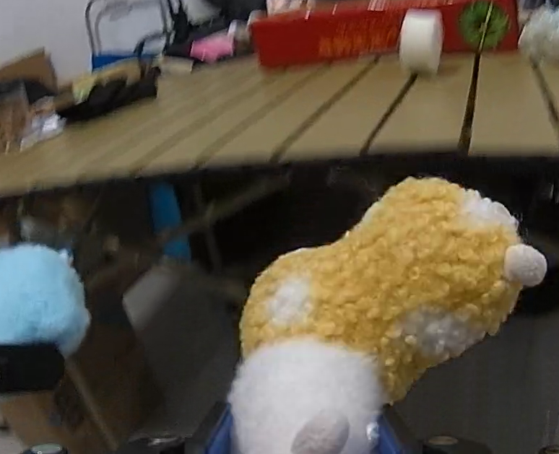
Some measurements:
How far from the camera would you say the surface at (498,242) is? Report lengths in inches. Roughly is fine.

5 inches.

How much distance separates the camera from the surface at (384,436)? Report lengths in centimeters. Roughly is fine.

11 centimeters.

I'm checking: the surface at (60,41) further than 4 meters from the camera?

Nope.

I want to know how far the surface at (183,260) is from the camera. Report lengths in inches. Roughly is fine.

55 inches.

